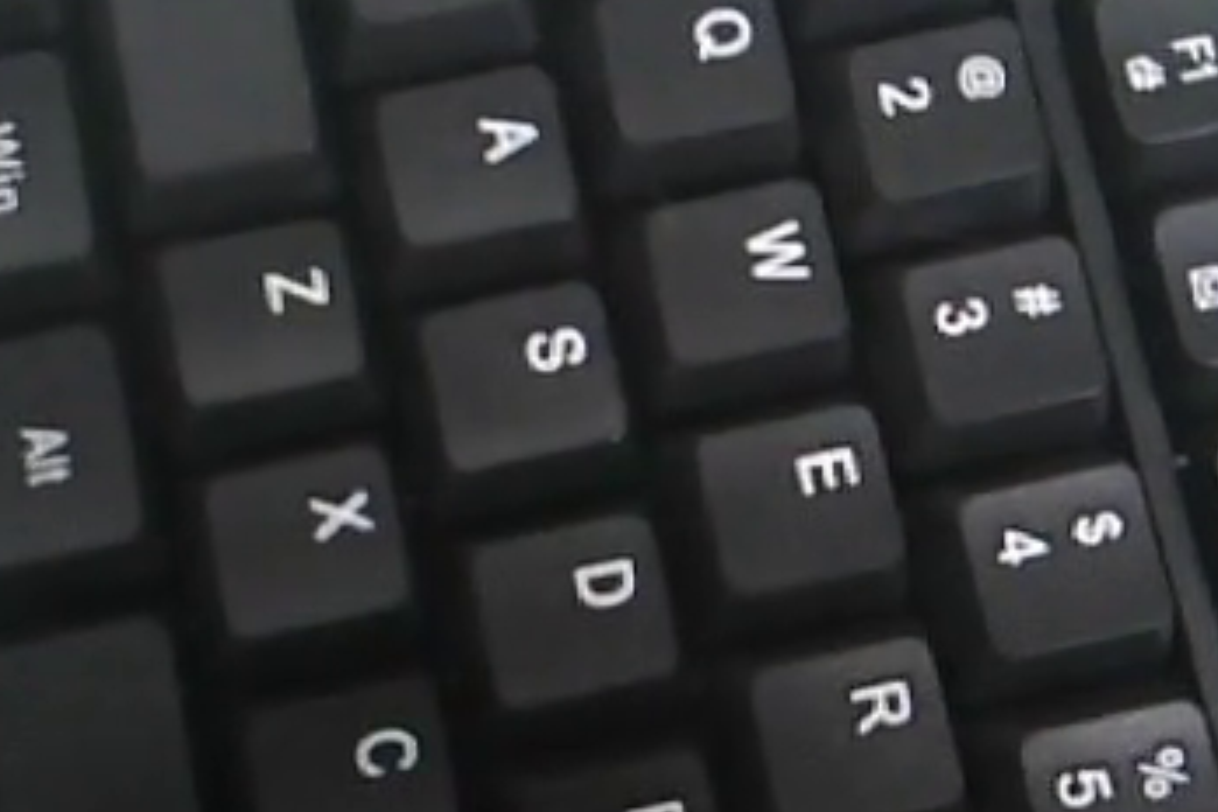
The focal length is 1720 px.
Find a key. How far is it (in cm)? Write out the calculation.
Location: (607, 334)
Opposite edges: (511, 295), (540, 507)
Size in the image = √((540 − 511)² + (507 − 295)²) = 214 px
True size ≈ 1.7 cm
Depth = focal length × true size ÷ size in the image = 1720 × 1.7 ÷ 214 = 13.7 cm
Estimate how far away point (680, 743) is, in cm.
13.2
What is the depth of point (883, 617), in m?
0.135
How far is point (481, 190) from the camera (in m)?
0.138
